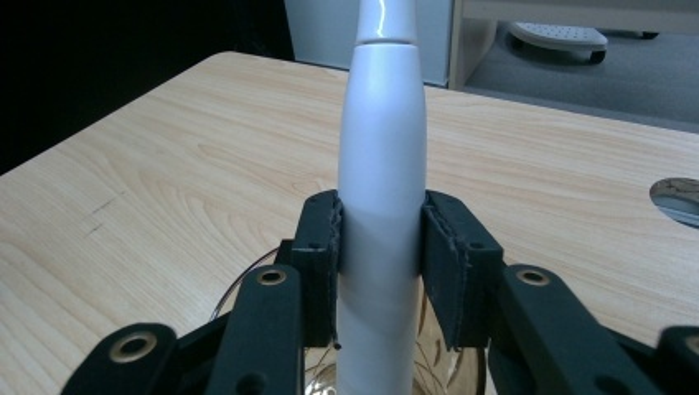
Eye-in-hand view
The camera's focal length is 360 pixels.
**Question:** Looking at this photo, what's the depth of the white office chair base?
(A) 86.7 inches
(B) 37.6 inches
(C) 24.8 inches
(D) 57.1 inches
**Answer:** (D) 57.1 inches

